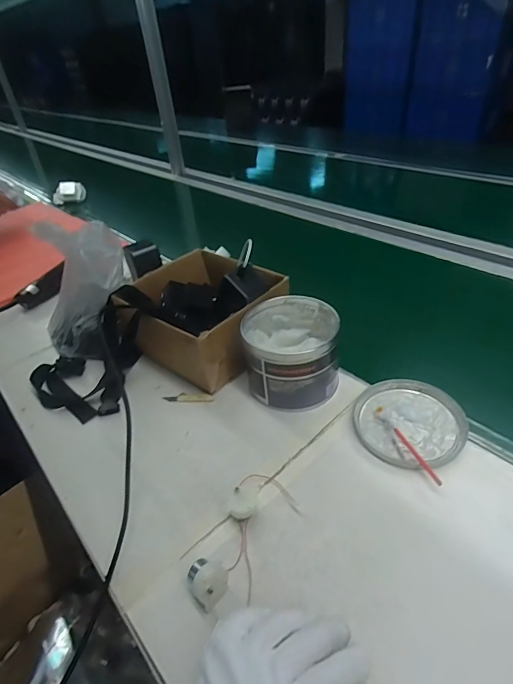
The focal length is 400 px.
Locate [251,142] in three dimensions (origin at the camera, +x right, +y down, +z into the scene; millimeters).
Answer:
(-24, -1036, 2047)

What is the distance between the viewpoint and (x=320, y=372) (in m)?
0.499

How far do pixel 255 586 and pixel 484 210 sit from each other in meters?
2.642

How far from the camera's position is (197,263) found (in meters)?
0.688

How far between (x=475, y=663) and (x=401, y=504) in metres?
0.130

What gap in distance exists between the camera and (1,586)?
588mm

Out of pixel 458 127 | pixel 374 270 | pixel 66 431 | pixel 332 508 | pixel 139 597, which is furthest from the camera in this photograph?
pixel 458 127

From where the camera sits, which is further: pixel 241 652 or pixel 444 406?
pixel 444 406

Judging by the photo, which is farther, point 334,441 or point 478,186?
point 478,186

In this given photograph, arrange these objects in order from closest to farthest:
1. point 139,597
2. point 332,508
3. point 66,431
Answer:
point 139,597, point 332,508, point 66,431

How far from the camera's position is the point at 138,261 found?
666mm

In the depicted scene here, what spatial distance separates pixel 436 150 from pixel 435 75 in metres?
0.410

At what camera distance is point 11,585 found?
1.953 ft

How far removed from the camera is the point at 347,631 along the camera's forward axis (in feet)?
1.016

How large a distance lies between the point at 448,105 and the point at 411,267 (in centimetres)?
207.5

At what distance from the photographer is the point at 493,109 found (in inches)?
89.99

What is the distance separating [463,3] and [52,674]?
3.101 metres

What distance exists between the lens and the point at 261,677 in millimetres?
271

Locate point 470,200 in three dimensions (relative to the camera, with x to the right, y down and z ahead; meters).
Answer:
(1.317, -0.873, 2.437)

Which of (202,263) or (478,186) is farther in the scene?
(478,186)

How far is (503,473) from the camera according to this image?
0.418 meters

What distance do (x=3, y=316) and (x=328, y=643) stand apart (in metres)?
0.758

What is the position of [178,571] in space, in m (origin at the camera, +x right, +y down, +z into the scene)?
(-0.075, 0.220, 0.379)
